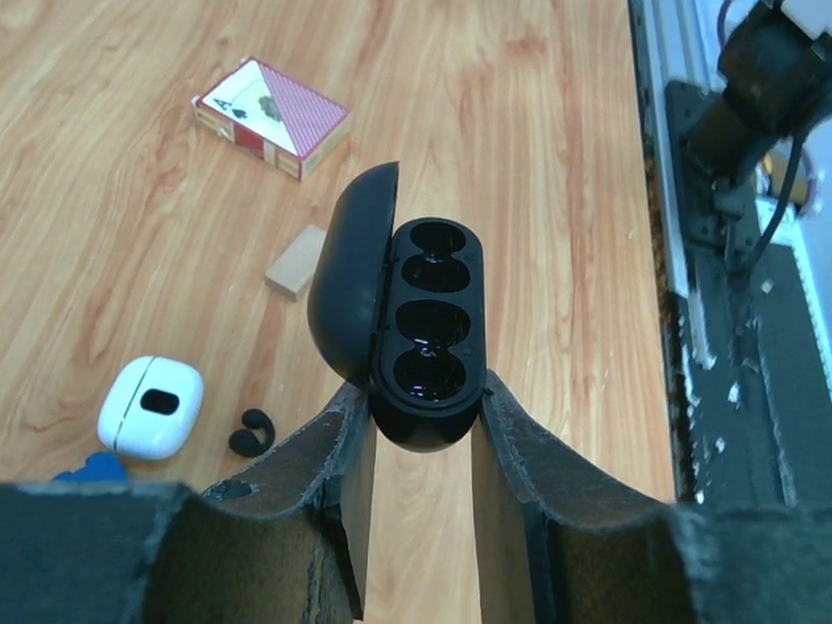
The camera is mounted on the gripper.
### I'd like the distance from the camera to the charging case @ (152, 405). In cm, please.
29.2 cm

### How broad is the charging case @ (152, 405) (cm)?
4.5 cm

